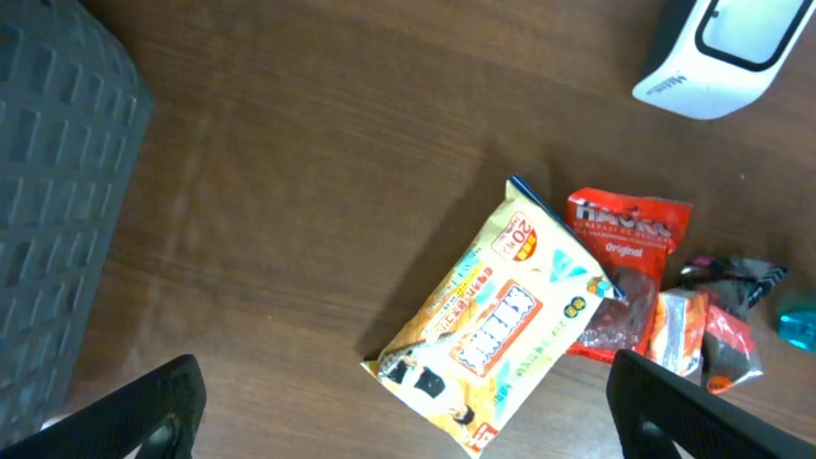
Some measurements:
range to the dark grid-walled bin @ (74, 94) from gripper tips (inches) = 10
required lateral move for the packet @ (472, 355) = right
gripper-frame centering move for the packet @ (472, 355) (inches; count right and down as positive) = (2, 7)
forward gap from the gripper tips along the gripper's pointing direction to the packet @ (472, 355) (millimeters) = 194
